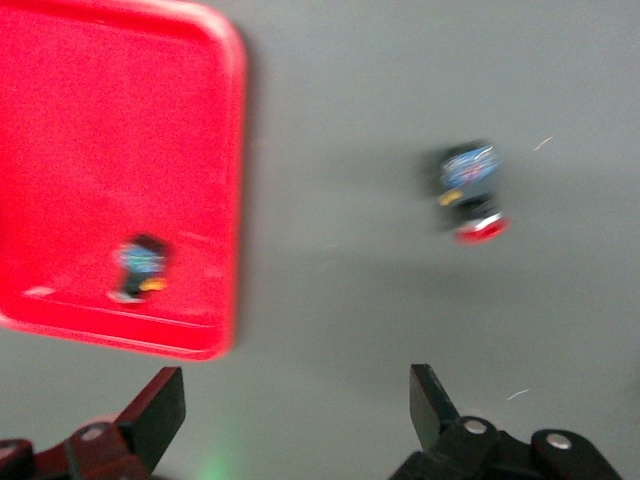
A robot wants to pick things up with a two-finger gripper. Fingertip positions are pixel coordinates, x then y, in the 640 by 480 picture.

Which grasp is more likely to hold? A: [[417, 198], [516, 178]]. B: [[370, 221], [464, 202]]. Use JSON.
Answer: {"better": "A", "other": "finger_hits_object"}

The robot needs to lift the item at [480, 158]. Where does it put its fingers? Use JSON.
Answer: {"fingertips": [[429, 201], [503, 183]]}

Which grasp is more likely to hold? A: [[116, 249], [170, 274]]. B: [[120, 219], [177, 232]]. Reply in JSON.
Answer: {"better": "A", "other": "misses"}

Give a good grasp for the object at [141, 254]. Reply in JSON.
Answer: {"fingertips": [[118, 262], [172, 277]]}

